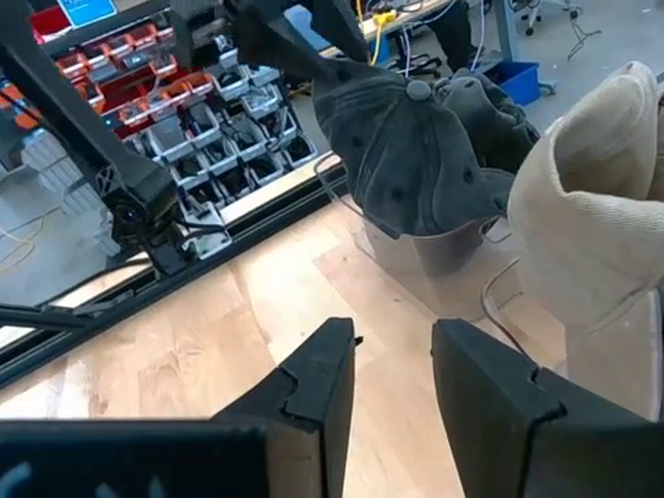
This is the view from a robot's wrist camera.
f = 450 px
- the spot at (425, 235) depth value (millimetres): 358
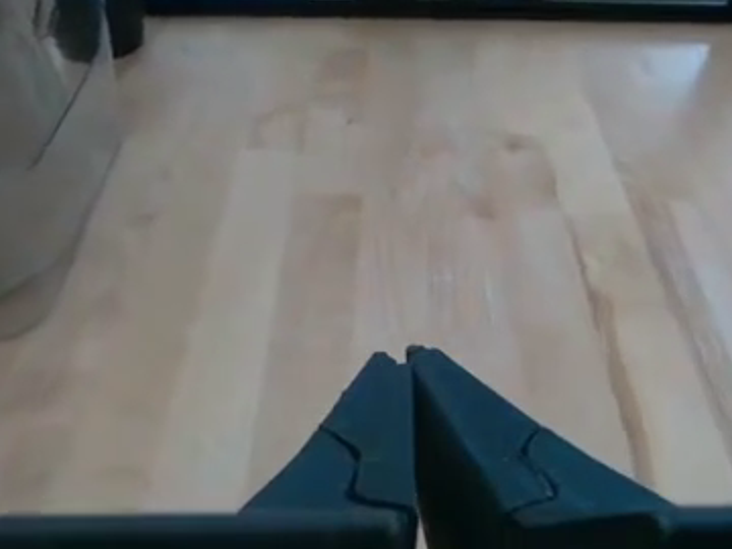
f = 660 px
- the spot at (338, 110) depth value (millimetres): 553
